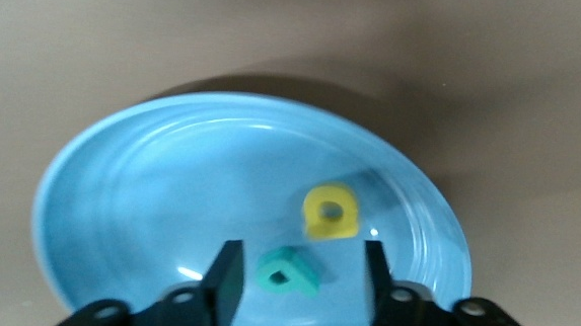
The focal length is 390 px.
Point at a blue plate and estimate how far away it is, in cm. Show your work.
Location: (176, 176)
Endpoints: (33, 219), (457, 223)
Apparent size = sqrt((457 - 33)**2 + (223 - 219)**2) = 424 px
True size ~ 17.9 cm
Distance from the camera = focal length * true size / apparent size = 390 * 17.9 / 424 = 16.5 cm
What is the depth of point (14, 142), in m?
0.186
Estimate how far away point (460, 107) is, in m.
0.163
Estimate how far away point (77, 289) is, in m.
0.195
